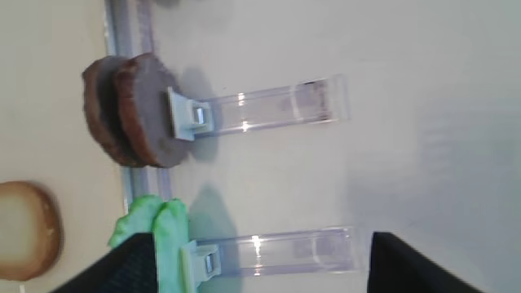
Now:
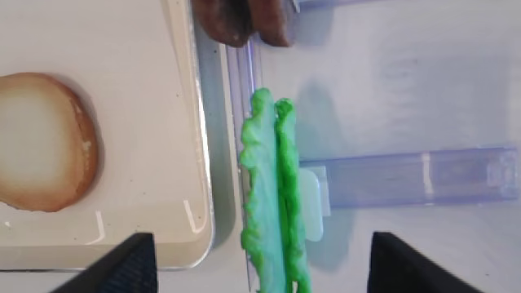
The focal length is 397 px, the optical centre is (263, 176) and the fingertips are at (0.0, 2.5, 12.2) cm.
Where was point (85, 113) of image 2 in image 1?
[51, 208]
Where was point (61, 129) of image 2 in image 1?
[33, 220]
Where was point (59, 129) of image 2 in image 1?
[31, 220]
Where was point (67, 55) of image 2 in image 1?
[43, 169]
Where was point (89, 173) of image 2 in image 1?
[51, 252]
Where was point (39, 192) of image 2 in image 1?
[15, 266]
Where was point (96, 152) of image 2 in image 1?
[58, 237]
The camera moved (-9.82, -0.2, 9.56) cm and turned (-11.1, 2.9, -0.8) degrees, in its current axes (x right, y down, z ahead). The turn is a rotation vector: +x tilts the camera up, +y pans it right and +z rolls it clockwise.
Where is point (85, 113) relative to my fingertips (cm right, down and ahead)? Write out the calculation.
In image 1: (51, 208)
Lens distortion: small
With the camera's turn undone = (51, 208) rotated by (11.1, -2.9, 0.8) degrees = (24, 127)
Disparity in x = 24 - 85 = -61 px
Pixels from centre = 24 - 263 = -239 px
Depth = (focal length × move right - pixels from centre × move ahead) / disparity = (397 × (-9.82) - (-239) × 9.56) / (-61) = (-3898.54 - (-2284.84)) / (-61) = -1613.7 / (-61) = 26.5 cm
Right of the camera = (x - centre x) × depth / focal length = (85 - 263) × 26.5 / 397 = -11.9 cm
Down from the camera = (y - centre y) × depth / focal length = (113 - 176) × 26.5 / 397 = -4.2 cm
Offset = (right, down, depth) - fingertips = (-11.9, -4.2, 26.5) - (0.0, 2.5, 12.2) = (-11.9, -6.7, 14.3) cm
Between the fingers? no
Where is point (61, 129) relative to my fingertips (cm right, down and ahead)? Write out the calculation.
In image 1: (33, 220)
Lens distortion: small
With the camera's turn undone = (33, 220) rotated by (11.1, -2.9, 0.8) degrees = (6, 140)
Disparity in x = 6 - 61 = -55 px
Pixels from centre = 6 - 263 = -257 px
Depth = (focal length × move right - pixels from centre × move ahead) / disparity = (397 × (-9.82) - (-257) × 9.56) / (-55) = (-3898.54 - (-2456.92)) / (-55) = -1441.62 / (-55) = 26.2 cm
Right of the camera = (x - centre x) × depth / focal length = (61 - 263) × 26.2 / 397 = -13.3 cm
Down from the camera = (y - centre y) × depth / focal length = (129 - 176) × 26.2 / 397 = -3.1 cm
Offset = (right, down, depth) - fingertips = (-13.3, -3.1, 26.2) - (0.0, 2.5, 12.2) = (-13.3, -5.6, 14.0) cm
Between the fingers? no
